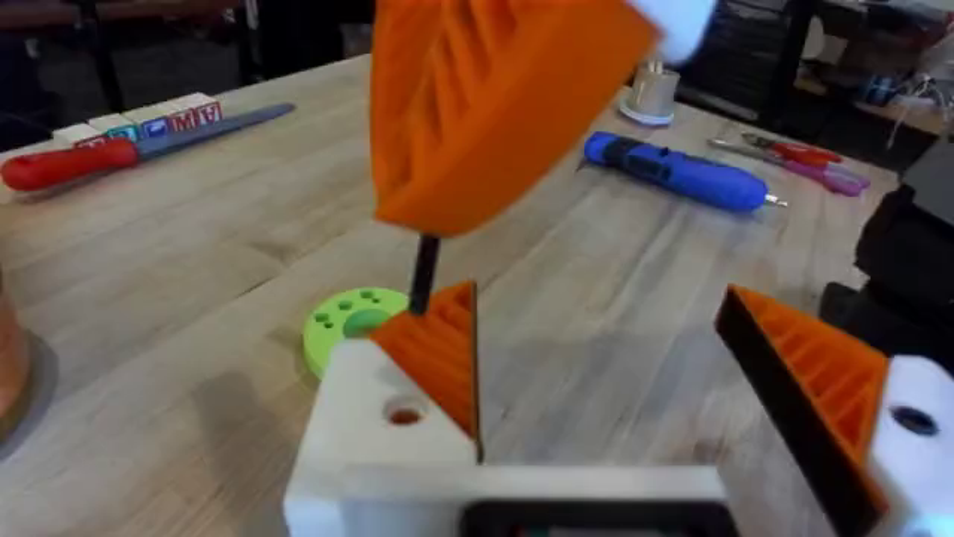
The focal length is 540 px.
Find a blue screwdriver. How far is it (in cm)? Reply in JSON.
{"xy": [720, 185], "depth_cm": 59.3}
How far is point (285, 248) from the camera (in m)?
0.454
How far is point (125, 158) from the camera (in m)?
0.508
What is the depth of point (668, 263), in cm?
51.6
